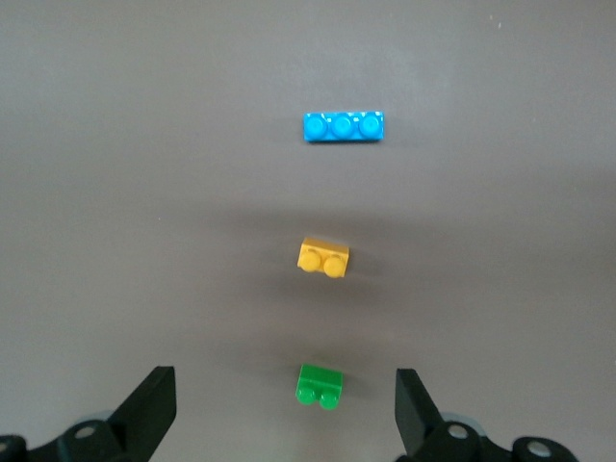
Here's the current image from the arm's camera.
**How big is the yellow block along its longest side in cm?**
about 6.1 cm

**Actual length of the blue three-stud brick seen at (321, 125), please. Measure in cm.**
about 9.1 cm

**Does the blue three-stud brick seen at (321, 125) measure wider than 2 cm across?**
yes

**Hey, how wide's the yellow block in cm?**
about 4.0 cm

